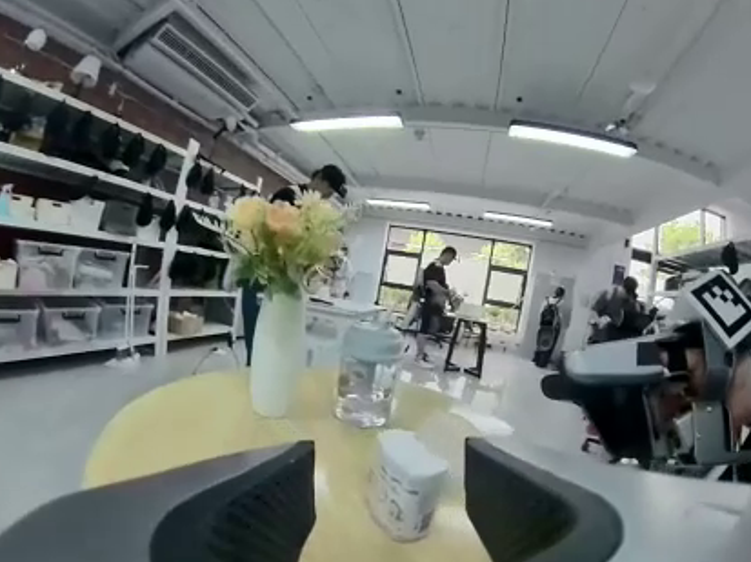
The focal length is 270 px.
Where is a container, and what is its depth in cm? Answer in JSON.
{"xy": [371, 344], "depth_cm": 38.5}
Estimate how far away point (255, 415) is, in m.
0.33
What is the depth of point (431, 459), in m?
0.20
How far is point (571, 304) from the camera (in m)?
5.20
